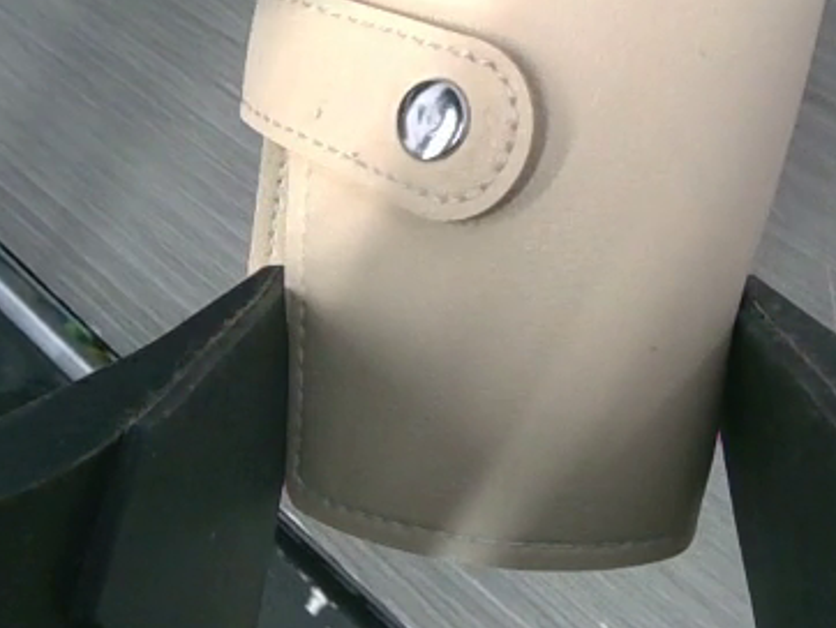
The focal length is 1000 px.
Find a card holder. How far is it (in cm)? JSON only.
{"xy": [576, 24], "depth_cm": 11.5}
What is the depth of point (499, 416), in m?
0.119
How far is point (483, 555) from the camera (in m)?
0.121
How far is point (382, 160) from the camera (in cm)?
11.9
